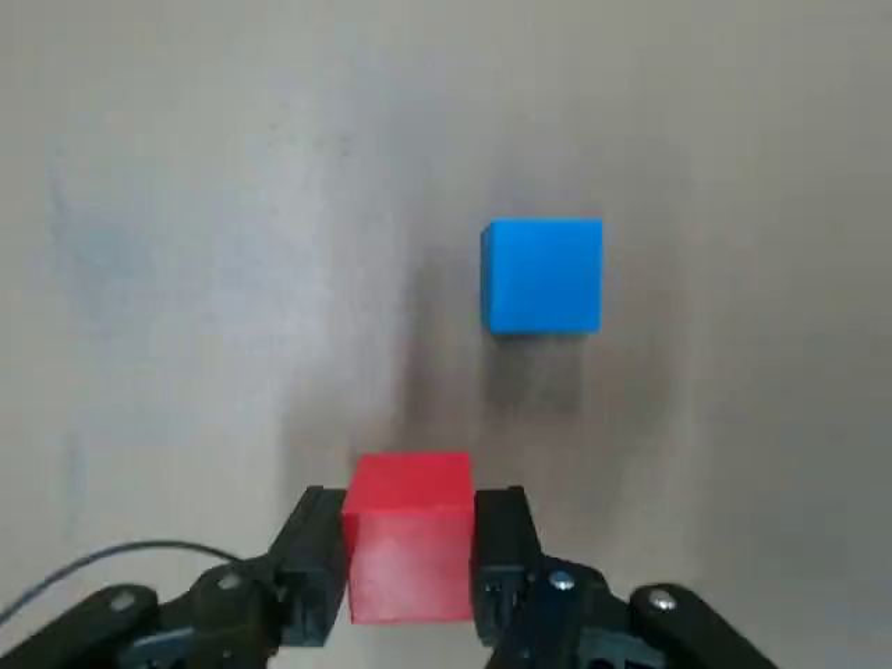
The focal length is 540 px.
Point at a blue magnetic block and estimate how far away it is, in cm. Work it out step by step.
Pixel: (540, 265)
Opposite edges: (541, 220), (541, 333)
Apparent size = 333 − 220 = 113 px
Actual size ≈ 3.5 cm
Distance from the camera = focal length × actual size ÷ apparent size = 540 × 3.5 ÷ 113 = 16.7 cm
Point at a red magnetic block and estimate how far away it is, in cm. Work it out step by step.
Pixel: (407, 514)
Opposite edges: (407, 455), (407, 620)
Apparent size = 620 − 455 = 165 px
Actual size ≈ 4.2 cm
Distance from the camera = focal length × actual size ÷ apparent size = 540 × 4.2 ÷ 165 = 13.7 cm
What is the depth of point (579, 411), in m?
0.205
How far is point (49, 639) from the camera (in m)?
0.082
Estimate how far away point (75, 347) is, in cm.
19.5
